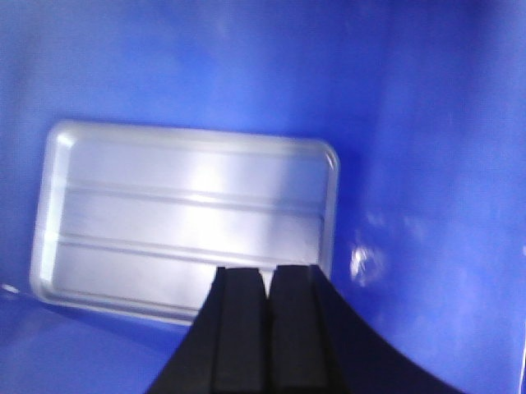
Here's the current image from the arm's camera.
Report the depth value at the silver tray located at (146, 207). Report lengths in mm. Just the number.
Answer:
314
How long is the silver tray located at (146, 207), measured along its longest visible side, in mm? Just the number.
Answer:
232
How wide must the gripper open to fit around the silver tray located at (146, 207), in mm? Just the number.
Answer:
142
